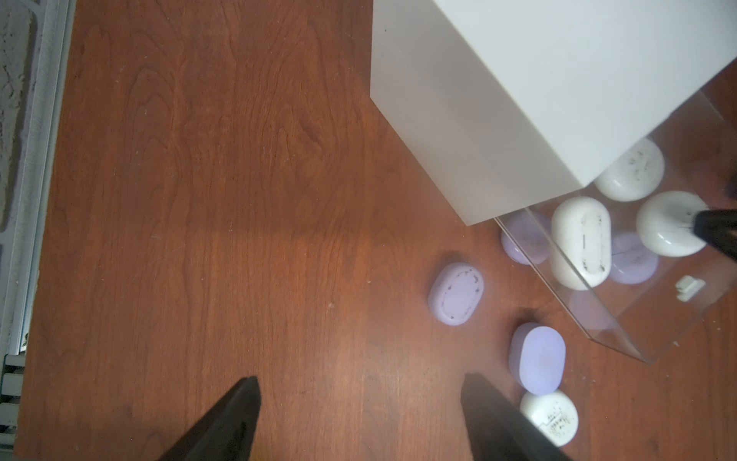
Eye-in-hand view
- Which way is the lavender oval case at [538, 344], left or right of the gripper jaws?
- That's right.
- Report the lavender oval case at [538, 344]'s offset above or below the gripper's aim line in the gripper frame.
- It's 10.7cm down in the gripper's frame.
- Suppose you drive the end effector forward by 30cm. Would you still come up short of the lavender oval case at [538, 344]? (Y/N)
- N
